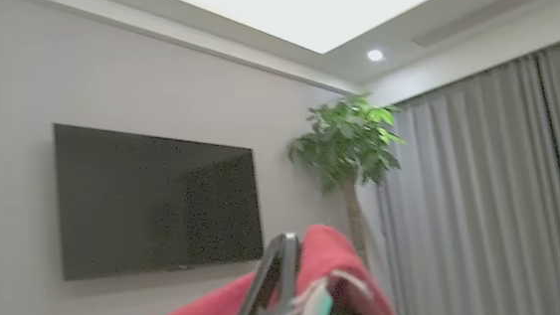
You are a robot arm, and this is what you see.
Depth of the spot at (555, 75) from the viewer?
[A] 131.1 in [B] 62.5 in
A
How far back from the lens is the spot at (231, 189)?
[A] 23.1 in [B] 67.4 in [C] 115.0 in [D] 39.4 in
C
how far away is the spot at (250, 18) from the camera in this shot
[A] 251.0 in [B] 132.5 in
B
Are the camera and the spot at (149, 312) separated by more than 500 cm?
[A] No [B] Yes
A
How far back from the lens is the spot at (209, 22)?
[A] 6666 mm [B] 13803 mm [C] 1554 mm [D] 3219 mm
D
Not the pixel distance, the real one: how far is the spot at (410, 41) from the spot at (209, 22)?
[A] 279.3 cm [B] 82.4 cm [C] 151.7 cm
C
